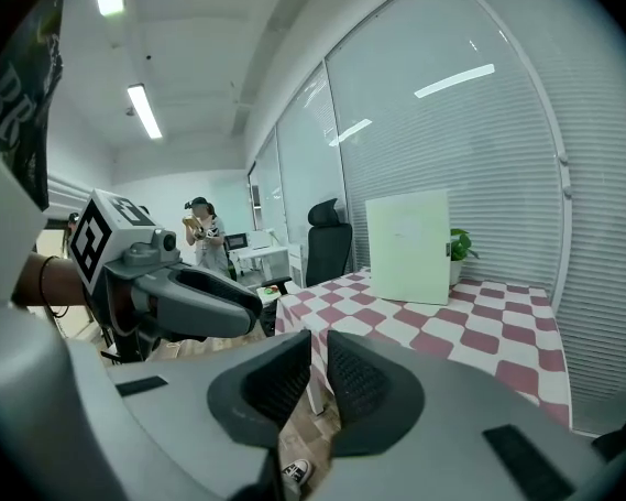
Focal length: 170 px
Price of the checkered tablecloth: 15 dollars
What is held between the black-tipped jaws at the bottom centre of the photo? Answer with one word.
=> Nothing
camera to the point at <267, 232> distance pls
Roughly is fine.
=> That's 227 centimetres.
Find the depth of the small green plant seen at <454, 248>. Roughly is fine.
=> 49 centimetres.
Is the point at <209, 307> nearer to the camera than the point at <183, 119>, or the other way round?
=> I'd say the point at <209, 307>.
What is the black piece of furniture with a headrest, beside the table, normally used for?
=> Sitting on
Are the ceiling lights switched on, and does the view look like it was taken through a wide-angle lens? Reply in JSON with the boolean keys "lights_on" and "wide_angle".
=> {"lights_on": true, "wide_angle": true}
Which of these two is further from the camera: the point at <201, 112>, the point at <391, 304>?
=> It's the point at <201, 112>.
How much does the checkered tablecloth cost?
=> 15 dollars
